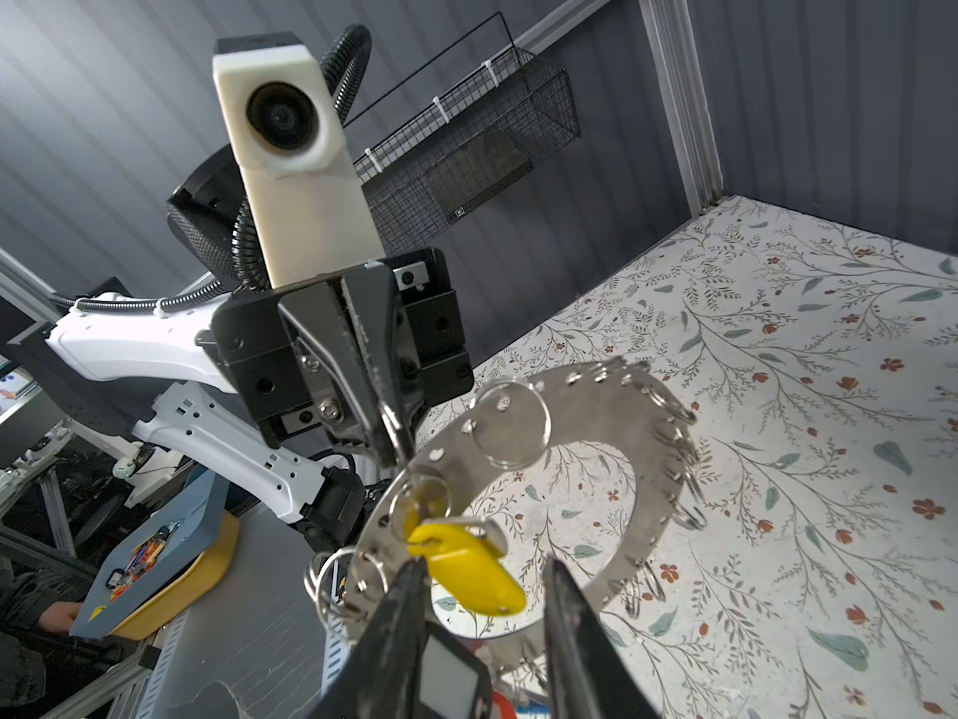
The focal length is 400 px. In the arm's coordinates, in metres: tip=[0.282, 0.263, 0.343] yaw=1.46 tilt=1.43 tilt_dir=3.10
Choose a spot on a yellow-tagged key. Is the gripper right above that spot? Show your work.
Yellow-tagged key: at (462, 558)
Going straight down, the gripper lands at: (480, 582)
Error right in the picture ≈ -0.004 m
Error up in the picture ≈ 0.005 m
Picture right, in the arm's axes = (cos(yaw), sin(yaw)) = (cos(1.46), sin(1.46)) = (0.111, 0.994)
Picture up, in the arm's axes = (-sin(yaw), cos(yaw)) = (-0.994, 0.111)
Move = error right × picture right + error up × picture up = -0.004 × (0.111, 0.994) + 0.005 × (-0.994, 0.111) = (-0.005, -0.003) m
Target = tip + move = (0.282, 0.263) + (-0.005, -0.003) = (0.277, 0.260) m
Length of the move = √((-0.005)² + (-0.003)²) = 0.006 m
Lined up (within 0.02 m)? 0.006 < 0.02, so yes
